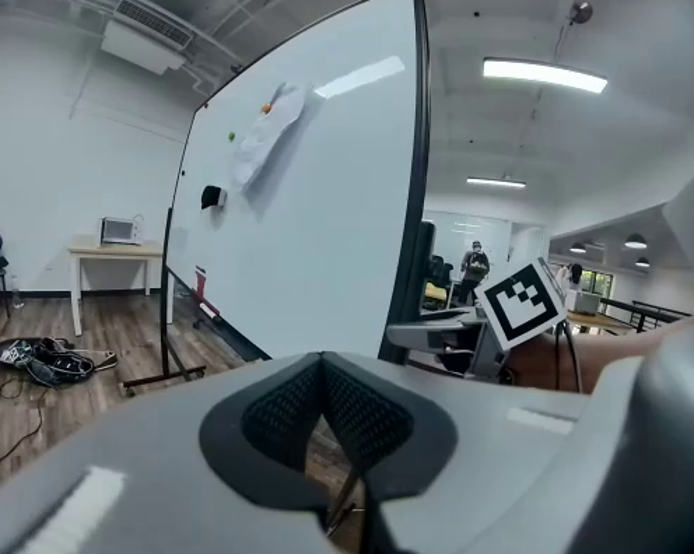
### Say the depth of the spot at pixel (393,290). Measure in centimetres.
Depth: 27.0 cm.

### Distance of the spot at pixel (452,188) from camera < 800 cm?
Yes

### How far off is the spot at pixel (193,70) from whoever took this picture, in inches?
Its depth is about 51.1 in.

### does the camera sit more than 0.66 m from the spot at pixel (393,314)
No

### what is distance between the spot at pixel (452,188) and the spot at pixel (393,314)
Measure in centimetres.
Roughly 589.3 cm in a straight line.

